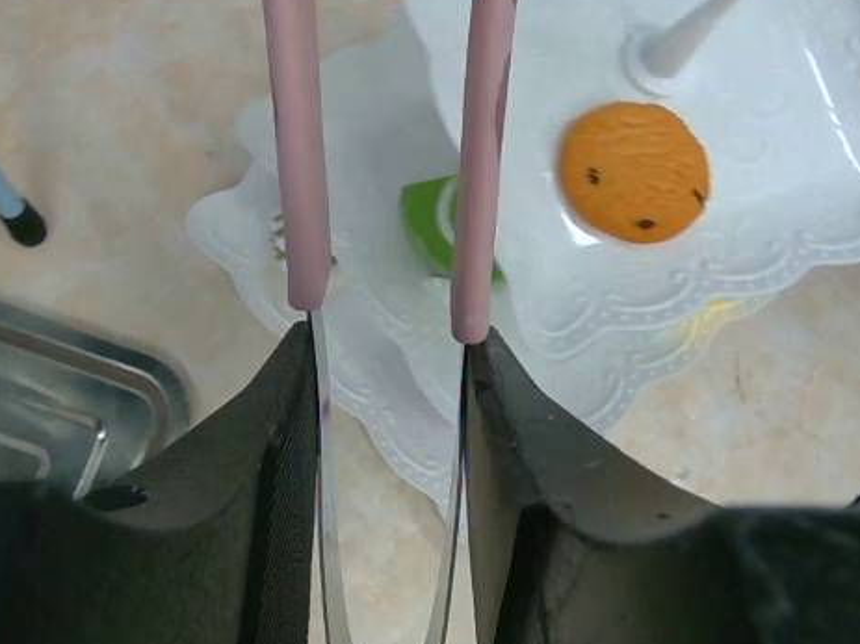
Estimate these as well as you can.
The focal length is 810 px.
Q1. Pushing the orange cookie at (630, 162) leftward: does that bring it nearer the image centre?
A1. yes

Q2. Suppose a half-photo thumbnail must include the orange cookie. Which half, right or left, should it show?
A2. right

